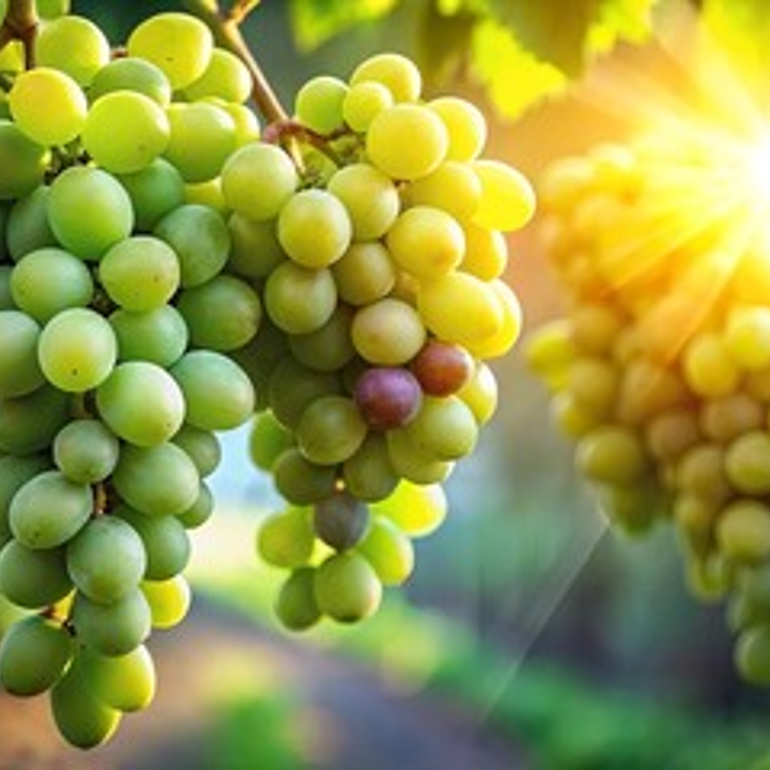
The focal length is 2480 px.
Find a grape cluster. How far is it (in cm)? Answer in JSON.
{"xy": [370, 319], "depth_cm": 52.7}
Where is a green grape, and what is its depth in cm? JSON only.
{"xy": [81, 707], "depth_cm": 52.3}
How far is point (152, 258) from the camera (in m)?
0.51
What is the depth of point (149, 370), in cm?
50.1
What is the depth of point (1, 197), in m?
0.52
